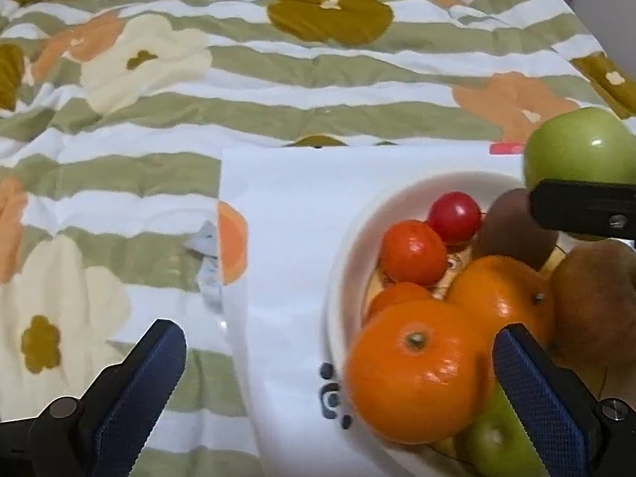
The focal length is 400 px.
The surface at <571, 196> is 12.0 centimeters above the table.
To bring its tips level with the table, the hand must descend 7.7 centimeters.
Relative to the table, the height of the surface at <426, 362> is 7.5 centimeters.
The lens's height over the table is 19.8 centimeters.
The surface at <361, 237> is 3.4 centimeters above the table.
